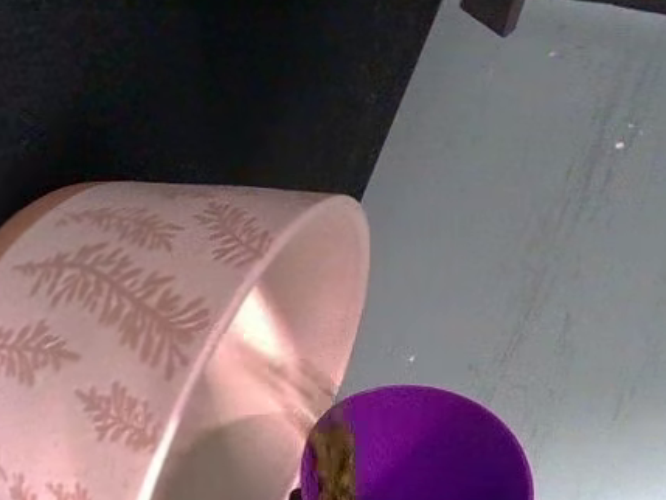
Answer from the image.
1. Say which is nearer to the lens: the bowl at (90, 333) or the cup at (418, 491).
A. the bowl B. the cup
A.
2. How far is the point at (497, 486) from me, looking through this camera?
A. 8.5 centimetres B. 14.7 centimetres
B.
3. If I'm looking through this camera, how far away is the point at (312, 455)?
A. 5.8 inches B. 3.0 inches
A.
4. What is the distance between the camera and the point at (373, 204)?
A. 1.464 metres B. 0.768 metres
B.
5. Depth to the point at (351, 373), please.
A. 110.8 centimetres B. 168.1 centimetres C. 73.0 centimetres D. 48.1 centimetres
C.
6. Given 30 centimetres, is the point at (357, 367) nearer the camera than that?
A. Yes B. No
B.
